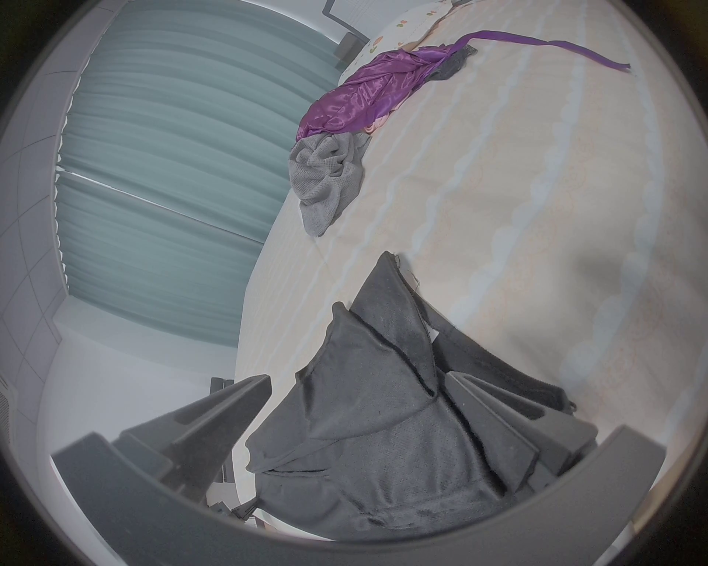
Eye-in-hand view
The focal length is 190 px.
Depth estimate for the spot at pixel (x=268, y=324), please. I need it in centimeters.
51.9 cm.
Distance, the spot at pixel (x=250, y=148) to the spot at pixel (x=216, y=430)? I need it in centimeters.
163.2 cm.
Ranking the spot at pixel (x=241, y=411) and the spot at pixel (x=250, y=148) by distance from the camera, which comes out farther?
The spot at pixel (x=250, y=148).
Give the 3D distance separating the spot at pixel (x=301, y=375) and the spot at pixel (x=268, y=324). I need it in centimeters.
34.6 cm.
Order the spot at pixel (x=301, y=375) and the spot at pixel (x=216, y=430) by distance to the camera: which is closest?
The spot at pixel (x=216, y=430).
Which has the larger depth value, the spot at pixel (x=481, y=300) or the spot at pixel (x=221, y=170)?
The spot at pixel (x=221, y=170).
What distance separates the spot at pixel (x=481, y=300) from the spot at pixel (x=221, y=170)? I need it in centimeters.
169.3 cm.
